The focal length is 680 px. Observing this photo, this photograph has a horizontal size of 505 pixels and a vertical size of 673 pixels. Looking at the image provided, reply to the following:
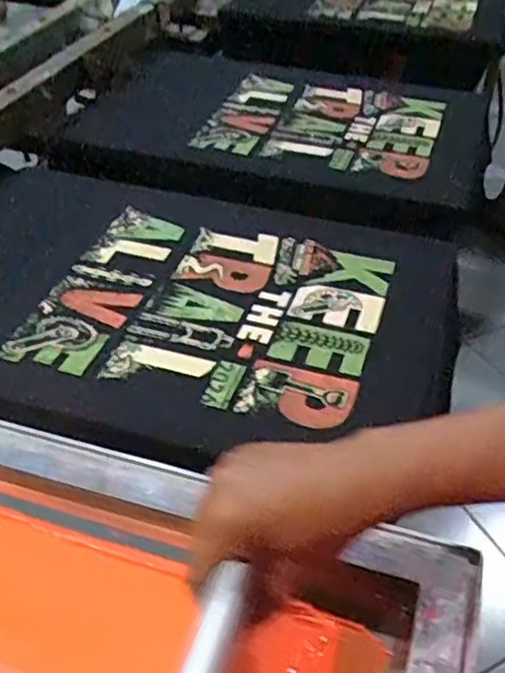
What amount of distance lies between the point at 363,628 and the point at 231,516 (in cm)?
17.3

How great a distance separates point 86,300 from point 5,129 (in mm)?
436

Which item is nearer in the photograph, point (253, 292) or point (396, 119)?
point (253, 292)

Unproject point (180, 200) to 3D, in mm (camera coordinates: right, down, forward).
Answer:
(-100, -189, 955)

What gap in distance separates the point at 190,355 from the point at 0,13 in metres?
1.307

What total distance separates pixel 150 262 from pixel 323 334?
0.229 metres

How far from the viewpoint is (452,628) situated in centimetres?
43.7

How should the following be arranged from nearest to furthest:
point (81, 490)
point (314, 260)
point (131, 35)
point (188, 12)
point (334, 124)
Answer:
point (81, 490), point (314, 260), point (334, 124), point (131, 35), point (188, 12)

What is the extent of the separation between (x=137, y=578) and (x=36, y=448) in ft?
0.467

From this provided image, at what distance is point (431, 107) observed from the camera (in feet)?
3.737

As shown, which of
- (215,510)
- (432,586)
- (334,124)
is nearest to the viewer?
(215,510)

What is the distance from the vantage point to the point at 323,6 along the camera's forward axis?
4.864ft

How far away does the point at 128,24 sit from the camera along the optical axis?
1.285 metres

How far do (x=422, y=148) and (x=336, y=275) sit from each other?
363 mm

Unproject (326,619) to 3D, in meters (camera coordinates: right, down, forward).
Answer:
(0.051, 0.196, 0.467)

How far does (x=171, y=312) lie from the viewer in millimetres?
727

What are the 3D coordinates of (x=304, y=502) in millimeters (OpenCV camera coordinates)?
(28, 88, 359)

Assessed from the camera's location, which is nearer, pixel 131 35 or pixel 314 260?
pixel 314 260

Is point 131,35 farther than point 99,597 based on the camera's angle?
Yes

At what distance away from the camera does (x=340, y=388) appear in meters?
0.640

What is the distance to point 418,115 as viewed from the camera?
43.75 inches

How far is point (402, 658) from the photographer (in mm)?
441

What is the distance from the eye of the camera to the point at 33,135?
107.0cm
